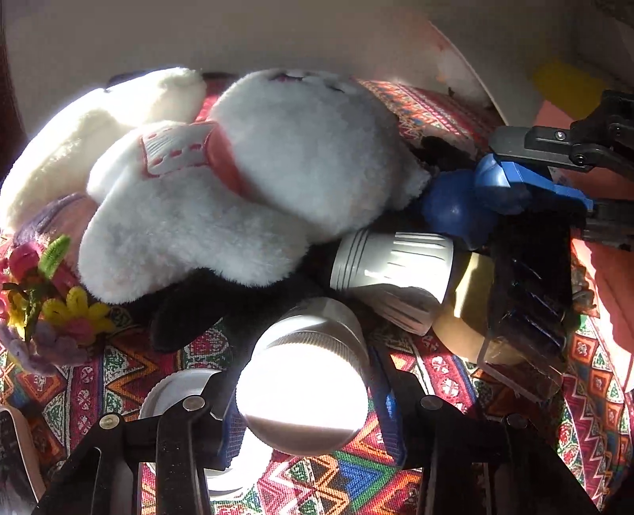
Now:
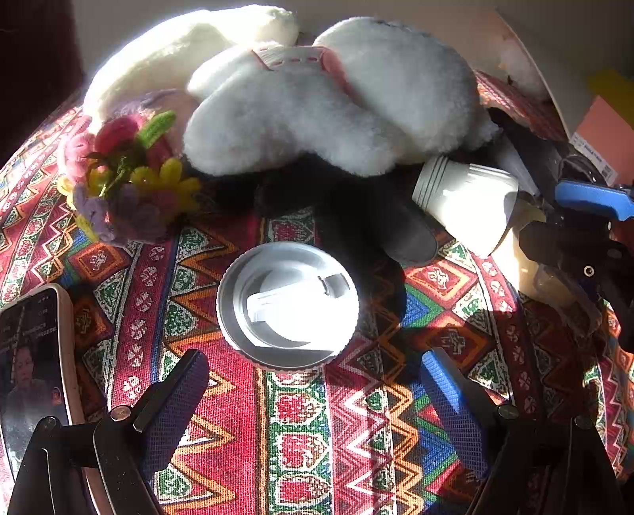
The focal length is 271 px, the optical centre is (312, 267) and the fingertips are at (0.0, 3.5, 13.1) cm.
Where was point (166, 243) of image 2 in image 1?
[93, 363]
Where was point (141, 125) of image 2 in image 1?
[40, 253]
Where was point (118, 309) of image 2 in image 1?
[65, 432]
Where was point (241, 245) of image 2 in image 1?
[160, 364]
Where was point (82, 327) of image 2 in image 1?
[41, 445]
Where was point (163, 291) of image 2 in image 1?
[98, 415]
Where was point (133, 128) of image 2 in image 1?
[35, 256]
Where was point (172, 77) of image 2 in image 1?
[72, 178]
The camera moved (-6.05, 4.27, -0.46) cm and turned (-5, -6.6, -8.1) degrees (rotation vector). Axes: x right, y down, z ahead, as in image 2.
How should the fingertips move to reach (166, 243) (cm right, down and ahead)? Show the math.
In image 1: (93, 363)
Lens distortion: too large to triangulate
Estimated depth ≈ 16.7 cm
Right of the camera ≈ -10.0 cm
Down from the camera ≈ -1.6 cm
From the fingertips = (right, down, depth) − fingertips = (-10.0, -1.6, 16.7) − (0.0, 3.5, 13.1) = (-10.0, -5.1, 3.6) cm
If I closed now, would that point be between the fingertips? no
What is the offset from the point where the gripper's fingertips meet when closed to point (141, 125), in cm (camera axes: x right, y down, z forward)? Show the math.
In image 1: (40, 253)
Lens distortion: too large to triangulate
Estimated depth ≈ 12.9 cm
Right of the camera ≈ -10.7 cm
Down from the camera ≈ -8.9 cm
From the fingertips = (right, down, depth) − fingertips = (-10.7, -8.9, 12.9) − (0.0, 3.5, 13.1) = (-10.7, -12.4, -0.2) cm
If I closed now, would that point be between the fingertips? no
